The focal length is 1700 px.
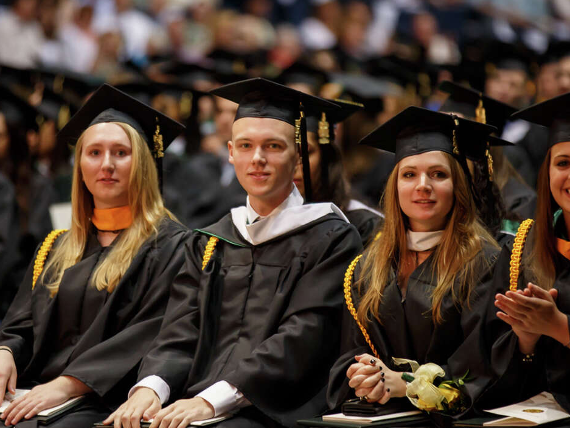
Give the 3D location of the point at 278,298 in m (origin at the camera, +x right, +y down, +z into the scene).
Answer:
(-0.03, 0.36, 7.22)

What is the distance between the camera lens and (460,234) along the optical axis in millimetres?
7093

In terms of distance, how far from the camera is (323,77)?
47.9ft

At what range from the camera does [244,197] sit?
41.0ft

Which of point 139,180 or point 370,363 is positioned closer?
point 370,363

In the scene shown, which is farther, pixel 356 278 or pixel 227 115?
pixel 227 115

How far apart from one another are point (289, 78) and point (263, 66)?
4.60m

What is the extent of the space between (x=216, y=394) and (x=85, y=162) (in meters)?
1.89

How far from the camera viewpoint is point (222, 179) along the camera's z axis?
576 inches

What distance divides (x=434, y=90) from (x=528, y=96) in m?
1.08

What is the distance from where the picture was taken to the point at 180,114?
15.1 meters

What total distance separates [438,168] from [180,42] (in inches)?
705

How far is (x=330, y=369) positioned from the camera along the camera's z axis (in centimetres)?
734

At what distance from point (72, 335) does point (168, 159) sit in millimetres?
6972

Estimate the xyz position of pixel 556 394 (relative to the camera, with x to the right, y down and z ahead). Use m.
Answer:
(1.00, 0.66, 6.23)

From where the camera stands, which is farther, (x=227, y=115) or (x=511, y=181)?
(x=227, y=115)

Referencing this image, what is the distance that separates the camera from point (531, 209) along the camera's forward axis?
9.35 m

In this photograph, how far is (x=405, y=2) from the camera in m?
28.0

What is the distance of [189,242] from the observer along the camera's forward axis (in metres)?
7.95

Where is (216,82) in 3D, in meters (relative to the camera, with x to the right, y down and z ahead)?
(-0.66, -1.26, 16.31)

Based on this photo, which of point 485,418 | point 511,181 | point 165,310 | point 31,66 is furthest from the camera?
point 31,66

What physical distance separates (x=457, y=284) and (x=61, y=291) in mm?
2149

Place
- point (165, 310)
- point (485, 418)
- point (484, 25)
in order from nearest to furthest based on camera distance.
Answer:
point (485, 418), point (165, 310), point (484, 25)
